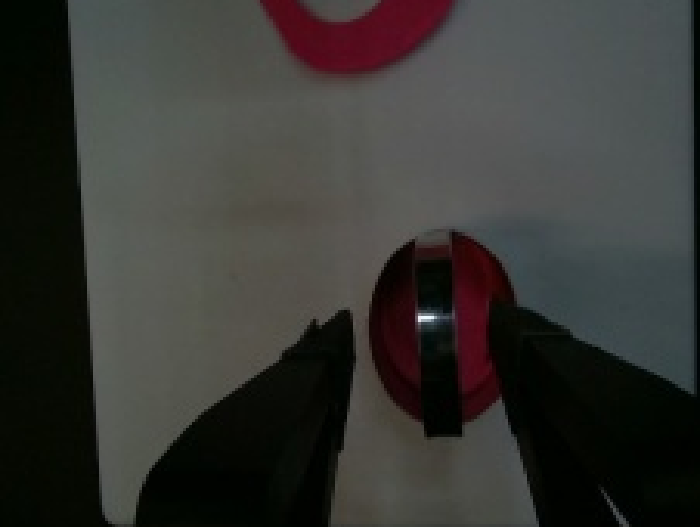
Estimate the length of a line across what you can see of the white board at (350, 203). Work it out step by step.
True span ≈ 24.8 cm
Edge pixels: (85, 203), (692, 203)
Apparent span = 692 - 85 = 607 px
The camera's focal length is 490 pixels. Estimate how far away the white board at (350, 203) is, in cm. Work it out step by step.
Depth = focal length * true span / apparent span = 490 * 24.8 / 607 = 20.0 cm
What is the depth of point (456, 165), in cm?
19.1
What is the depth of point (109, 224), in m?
0.208
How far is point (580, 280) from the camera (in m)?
0.188
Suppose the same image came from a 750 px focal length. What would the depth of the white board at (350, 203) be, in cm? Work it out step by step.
Depth = focal length * true span / apparent span = 750 * 24.8 / 607 = 30.6 cm
